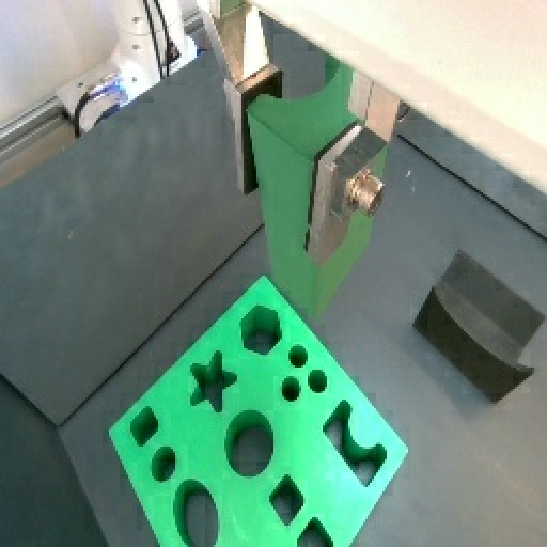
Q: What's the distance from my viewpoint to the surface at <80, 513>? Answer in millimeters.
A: 361 mm.
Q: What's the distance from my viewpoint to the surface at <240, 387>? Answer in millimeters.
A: 384 mm.
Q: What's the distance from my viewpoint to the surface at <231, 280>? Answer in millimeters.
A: 504 mm.
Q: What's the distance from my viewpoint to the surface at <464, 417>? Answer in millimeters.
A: 409 mm.
